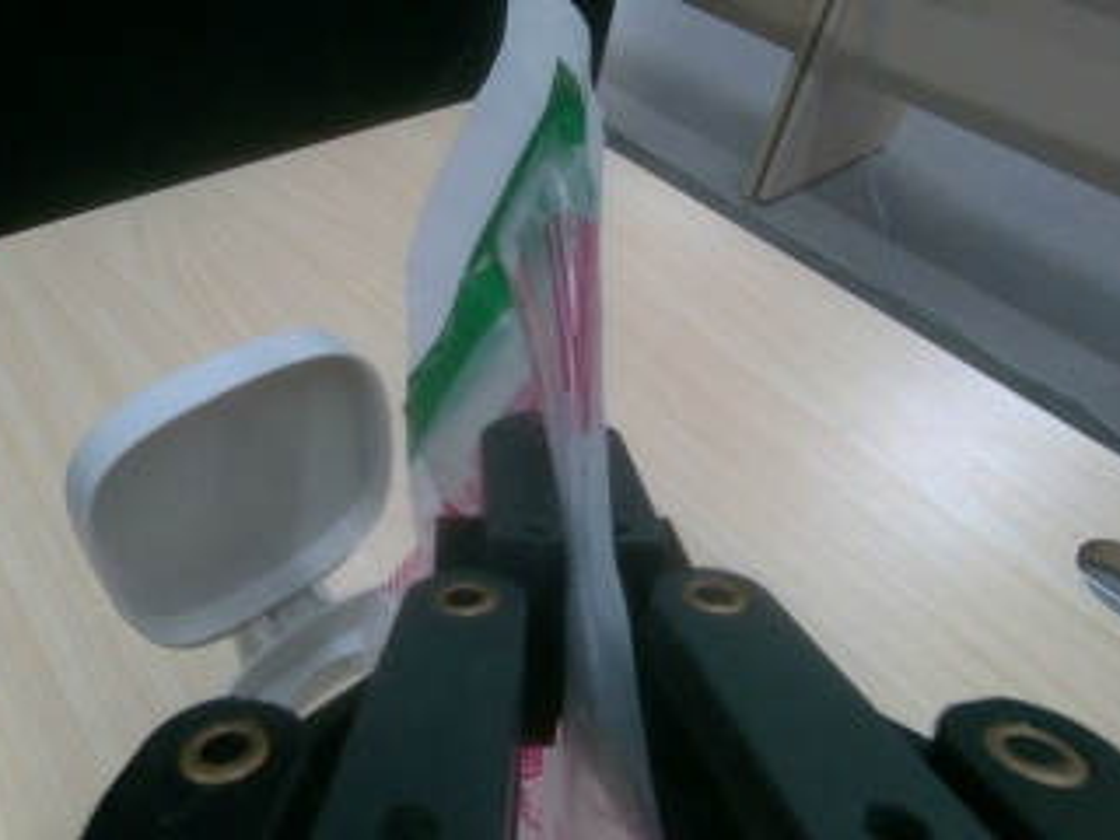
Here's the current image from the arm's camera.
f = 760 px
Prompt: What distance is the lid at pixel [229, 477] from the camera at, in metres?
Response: 0.166 m

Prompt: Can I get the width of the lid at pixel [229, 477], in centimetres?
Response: 7.2 cm

